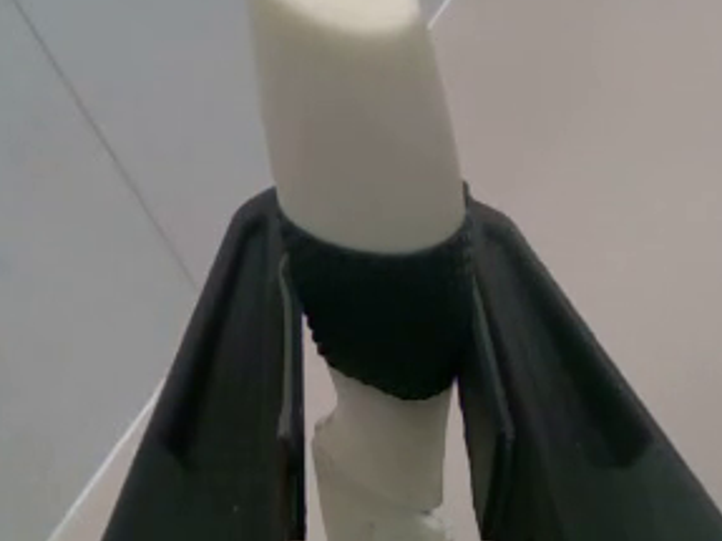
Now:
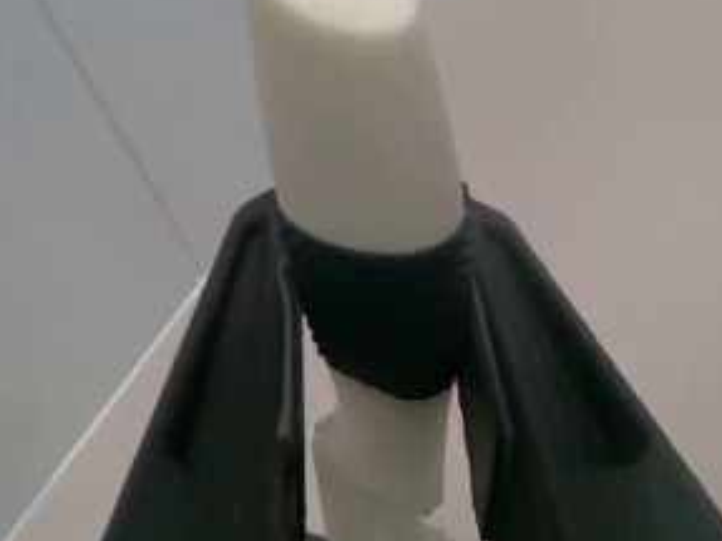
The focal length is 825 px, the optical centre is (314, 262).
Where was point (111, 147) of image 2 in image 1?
[121, 191]
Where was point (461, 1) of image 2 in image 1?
[459, 38]
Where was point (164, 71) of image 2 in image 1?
[171, 118]
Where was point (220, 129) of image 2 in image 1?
[225, 171]
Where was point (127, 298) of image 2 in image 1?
[138, 335]
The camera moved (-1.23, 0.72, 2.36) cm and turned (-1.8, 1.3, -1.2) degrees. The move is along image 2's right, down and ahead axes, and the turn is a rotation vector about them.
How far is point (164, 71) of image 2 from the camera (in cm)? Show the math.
In image 1: (171, 118)
Lens distortion: small
With the camera's turn undone = (171, 118) rotated by (1.8, -1.3, 1.2) degrees = (154, 87)
Shift in y = 87 − 71 = 16 px
Pixels from centre = 87 − 262 = -175 px
Depth = (focal length × move down − pixels from centre × move ahead) / shift = (825 × 0.72 − (-175) × 2.36) / 16 = (594 − (-413)) / 16 = 1007 / 16 = 62.9 cm
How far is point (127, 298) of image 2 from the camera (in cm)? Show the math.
In image 1: (138, 335)
Lens distortion: small
With the camera's turn undone = (138, 335) rotated by (1.8, -1.3, 1.2) degrees = (118, 305)
Shift in x = 118 − 127 = -9 px, too small to triangulate
Estimated depth ≈ 64.5 cm
